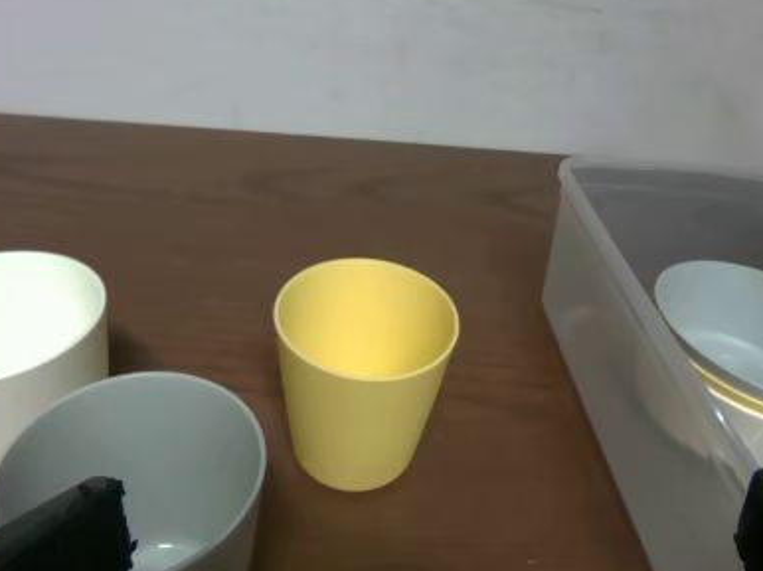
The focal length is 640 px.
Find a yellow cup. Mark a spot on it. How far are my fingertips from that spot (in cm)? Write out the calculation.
Where the fingertips would meet: pixel (415, 507), depth: about 9.5 cm
Yellow cup: pixel (366, 319), depth: about 30.2 cm
Ahead = object depth - fingertip depth = 30.2 - 9.5 = 20.7 cm
Right of the fingertips: about -2.5 cm
Down from the fingertips: about -1.6 cm
Total distance = sqrt(ahead^2 + right^2 + down^2) = sqrt(20.7^2 + (-2.5)^2 + (-1.6)^2) = 20.9 cm
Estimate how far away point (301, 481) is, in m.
0.293
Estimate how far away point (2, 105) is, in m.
0.552
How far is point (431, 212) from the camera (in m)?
0.511
